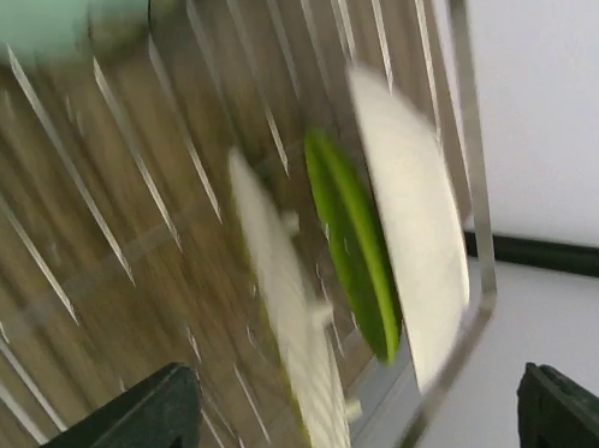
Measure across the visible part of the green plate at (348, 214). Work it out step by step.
Physical size ≈ 12.7 cm
Edge pixels: (323, 135), (393, 359)
Size in pixels = √((393 − 323)² + (359 − 135)²) = 235 px
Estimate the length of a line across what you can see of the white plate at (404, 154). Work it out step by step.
Physical size ≈ 14.5 cm
Edge pixels: (390, 93), (450, 352)
Size in pixels = √((450 − 390)² + (352 − 93)²) = 266 px
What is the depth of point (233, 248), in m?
0.31
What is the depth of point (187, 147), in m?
0.28
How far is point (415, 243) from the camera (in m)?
0.22
